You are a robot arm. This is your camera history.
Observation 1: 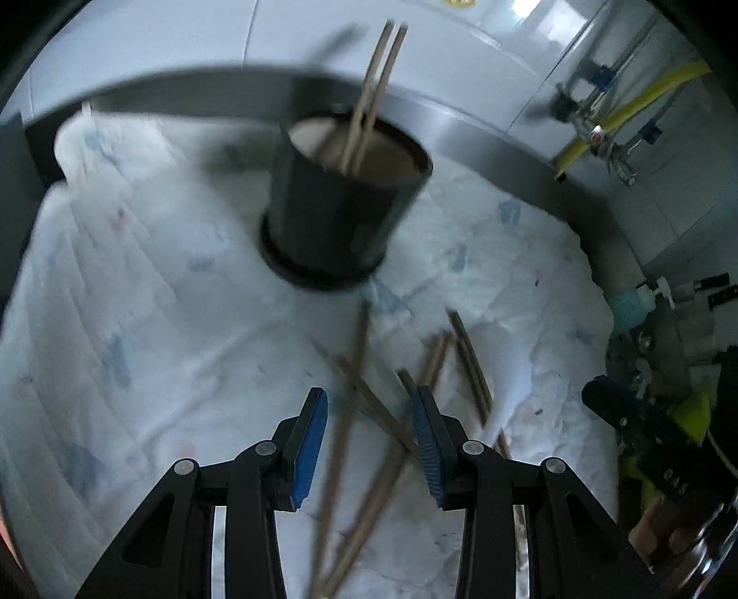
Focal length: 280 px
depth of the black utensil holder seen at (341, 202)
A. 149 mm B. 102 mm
A
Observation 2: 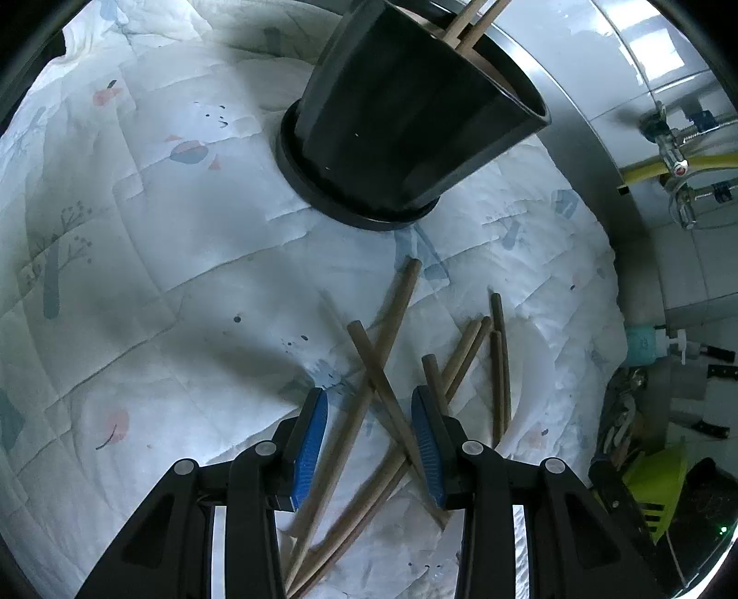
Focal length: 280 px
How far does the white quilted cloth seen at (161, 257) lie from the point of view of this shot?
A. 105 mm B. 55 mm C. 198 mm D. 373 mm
A
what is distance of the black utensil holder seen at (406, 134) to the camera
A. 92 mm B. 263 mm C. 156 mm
A
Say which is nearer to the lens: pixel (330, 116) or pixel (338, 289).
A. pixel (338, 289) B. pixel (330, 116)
B
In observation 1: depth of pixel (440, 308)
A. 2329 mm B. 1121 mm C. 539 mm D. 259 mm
D
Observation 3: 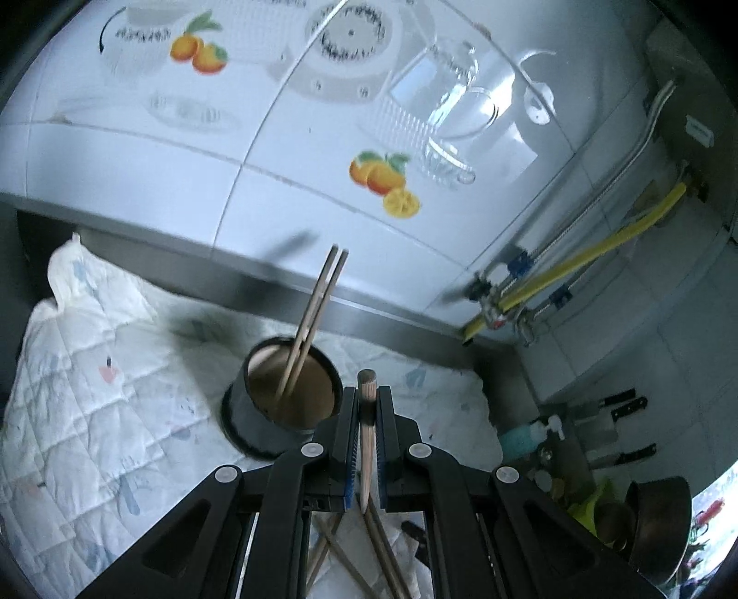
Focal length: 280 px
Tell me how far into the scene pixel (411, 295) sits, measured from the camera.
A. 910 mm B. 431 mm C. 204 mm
B
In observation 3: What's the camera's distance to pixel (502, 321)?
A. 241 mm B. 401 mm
B
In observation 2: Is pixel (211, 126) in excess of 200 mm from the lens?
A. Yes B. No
B
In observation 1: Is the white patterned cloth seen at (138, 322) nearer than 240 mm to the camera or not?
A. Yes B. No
A
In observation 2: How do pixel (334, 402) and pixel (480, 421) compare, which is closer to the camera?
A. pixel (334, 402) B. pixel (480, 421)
A
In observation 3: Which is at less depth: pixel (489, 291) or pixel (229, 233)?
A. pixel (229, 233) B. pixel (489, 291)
A
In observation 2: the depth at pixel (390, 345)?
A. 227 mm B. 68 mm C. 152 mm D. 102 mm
C
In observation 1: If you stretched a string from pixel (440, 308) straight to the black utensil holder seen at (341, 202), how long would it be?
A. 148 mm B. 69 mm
A
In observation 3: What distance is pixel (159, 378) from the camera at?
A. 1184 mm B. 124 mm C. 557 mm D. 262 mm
D
